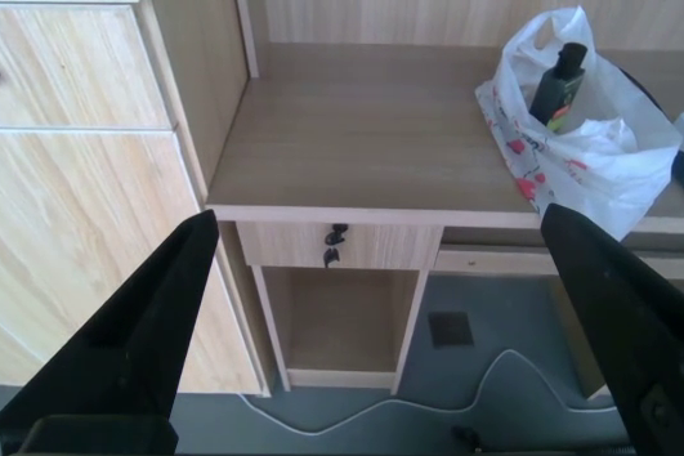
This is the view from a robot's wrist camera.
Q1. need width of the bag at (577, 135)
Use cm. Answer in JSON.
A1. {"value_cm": 29.7}

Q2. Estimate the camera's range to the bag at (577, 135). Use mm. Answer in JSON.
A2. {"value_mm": 466}

